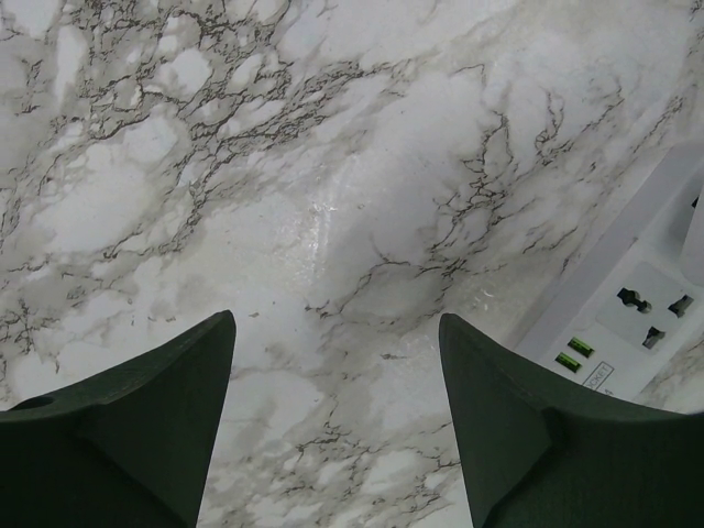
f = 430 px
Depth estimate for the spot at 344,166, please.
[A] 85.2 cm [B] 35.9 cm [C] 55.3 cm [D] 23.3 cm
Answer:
D
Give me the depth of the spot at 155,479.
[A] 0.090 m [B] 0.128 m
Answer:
A
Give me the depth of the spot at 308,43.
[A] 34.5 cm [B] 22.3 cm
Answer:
B
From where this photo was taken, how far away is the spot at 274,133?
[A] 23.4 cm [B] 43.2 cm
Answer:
A
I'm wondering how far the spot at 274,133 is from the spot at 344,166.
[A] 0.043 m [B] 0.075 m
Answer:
A
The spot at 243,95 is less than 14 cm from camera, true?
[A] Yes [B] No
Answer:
B
